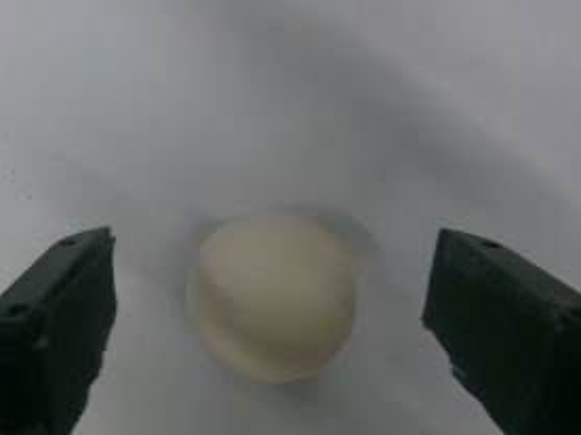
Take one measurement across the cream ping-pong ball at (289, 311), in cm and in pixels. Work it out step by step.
Actual size ≈ 4.2 cm
Edges: (211, 234), (332, 354)
Apparent size = √((332 − 211)² + (354 − 234)²) = 170 px
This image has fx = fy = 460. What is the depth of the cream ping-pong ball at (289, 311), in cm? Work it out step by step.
Depth = focal length × actual size / apparent size = 460 × 4.2 / 170 = 11.4 cm
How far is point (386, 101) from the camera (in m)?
0.129
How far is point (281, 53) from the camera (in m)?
0.128
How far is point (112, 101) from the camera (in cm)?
12.8
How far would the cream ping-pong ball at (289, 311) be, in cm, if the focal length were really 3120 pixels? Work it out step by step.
Depth = focal length × actual size / apparent size = 3120 × 4.2 / 170 = 77.1 cm
